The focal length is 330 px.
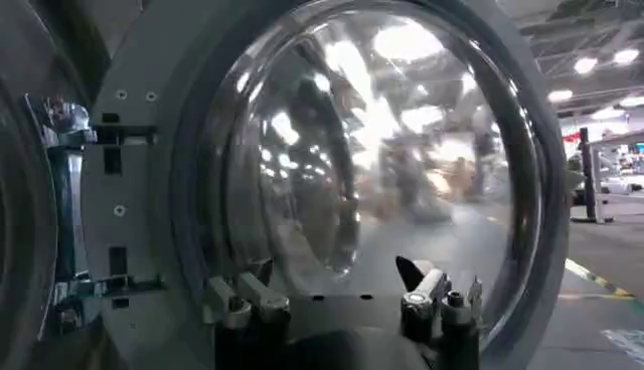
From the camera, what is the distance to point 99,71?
277 millimetres

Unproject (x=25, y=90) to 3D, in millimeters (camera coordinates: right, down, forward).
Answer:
(-208, -69, 231)

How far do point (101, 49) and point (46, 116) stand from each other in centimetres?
7.6

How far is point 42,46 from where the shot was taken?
9.66 inches

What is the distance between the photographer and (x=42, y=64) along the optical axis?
0.244m

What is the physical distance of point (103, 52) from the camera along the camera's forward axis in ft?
0.916

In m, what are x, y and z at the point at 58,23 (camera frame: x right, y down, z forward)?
(-0.204, -0.128, 0.255)

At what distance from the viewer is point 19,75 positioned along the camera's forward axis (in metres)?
0.229

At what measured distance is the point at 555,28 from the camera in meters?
5.541

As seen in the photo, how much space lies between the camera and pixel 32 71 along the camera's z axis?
23.7cm

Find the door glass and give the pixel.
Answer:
(382, 152)

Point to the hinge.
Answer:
(60, 201)

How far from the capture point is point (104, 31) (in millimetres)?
282
